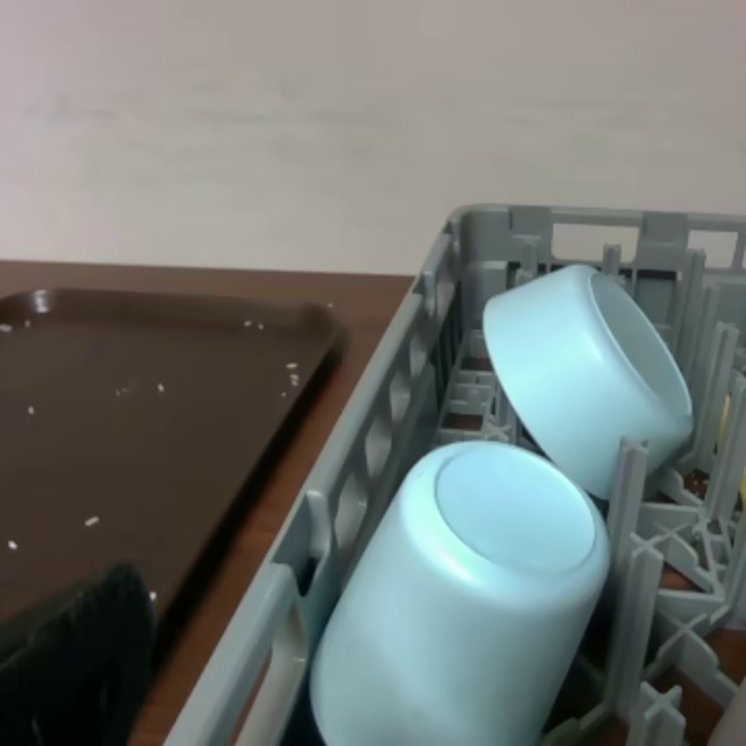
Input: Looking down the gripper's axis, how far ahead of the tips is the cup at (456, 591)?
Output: ~4.9 cm.
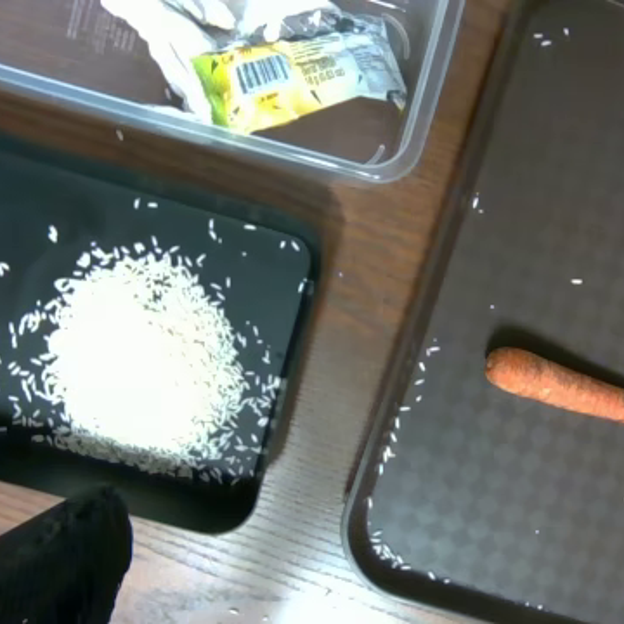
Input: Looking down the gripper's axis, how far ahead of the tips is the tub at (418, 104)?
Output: ~29.5 cm.
